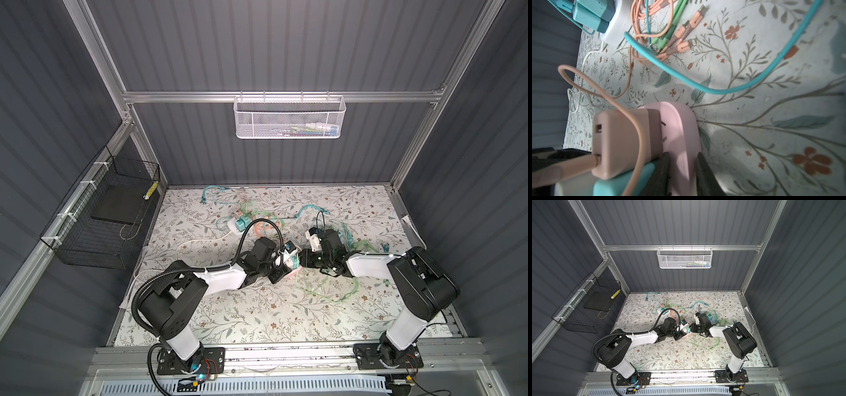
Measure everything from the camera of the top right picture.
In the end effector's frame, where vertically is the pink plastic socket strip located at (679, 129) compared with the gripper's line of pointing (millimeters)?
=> Up by 21 mm
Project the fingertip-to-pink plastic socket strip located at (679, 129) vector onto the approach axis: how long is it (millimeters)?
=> 11 mm
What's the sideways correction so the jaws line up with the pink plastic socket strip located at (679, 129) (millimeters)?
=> Left by 2 mm
